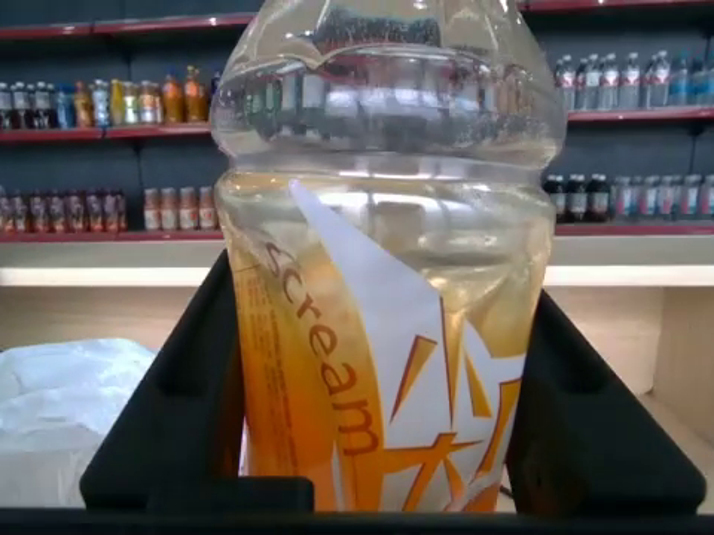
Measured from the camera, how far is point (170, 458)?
67 millimetres

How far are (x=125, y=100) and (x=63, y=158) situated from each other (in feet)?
1.368

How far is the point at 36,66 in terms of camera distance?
1.731m

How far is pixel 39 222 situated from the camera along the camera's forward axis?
160.9cm

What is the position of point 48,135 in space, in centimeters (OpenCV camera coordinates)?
(-104.4, -44.7, 159.1)

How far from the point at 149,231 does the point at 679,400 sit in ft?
5.436

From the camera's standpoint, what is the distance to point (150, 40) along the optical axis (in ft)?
5.374

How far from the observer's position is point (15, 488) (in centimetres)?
32.2

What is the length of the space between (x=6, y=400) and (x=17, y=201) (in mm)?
1607

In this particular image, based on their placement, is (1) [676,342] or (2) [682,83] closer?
(1) [676,342]

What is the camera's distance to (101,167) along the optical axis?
6.000 feet

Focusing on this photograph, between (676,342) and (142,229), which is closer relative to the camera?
(676,342)

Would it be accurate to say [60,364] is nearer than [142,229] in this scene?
Yes

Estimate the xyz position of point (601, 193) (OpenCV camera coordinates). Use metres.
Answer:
(0.851, -0.258, 1.756)

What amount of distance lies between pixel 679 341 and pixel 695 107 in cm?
151.1

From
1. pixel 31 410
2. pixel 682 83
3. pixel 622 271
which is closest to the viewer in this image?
pixel 31 410

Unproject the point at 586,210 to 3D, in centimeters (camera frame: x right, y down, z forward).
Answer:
(80.5, -20.2, 176.7)

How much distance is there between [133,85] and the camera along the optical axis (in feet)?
5.333

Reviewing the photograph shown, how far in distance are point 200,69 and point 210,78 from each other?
0.046m

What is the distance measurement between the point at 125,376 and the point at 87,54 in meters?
1.809

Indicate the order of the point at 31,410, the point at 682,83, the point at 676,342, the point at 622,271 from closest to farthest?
the point at 31,410 → the point at 622,271 → the point at 676,342 → the point at 682,83

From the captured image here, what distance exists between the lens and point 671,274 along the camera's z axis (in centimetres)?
43.1

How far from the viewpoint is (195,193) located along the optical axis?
176.0cm
